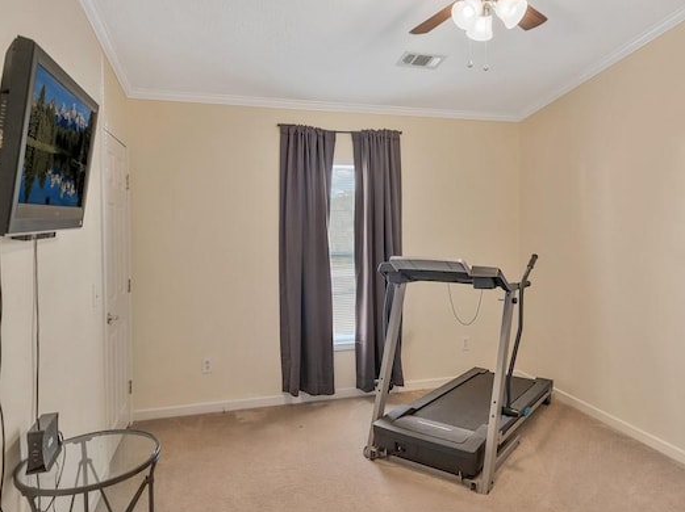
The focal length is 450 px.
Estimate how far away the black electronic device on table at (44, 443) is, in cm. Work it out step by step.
Edges: (44, 413), (43, 473)
Real size: about 18.5 cm
Apparent size = sqrt((44 - 43)^2 + (473 - 413)^2) = 60 px
Depth = focal length * real size / apparent size = 450 * 18.5 / 60 = 138.8 cm
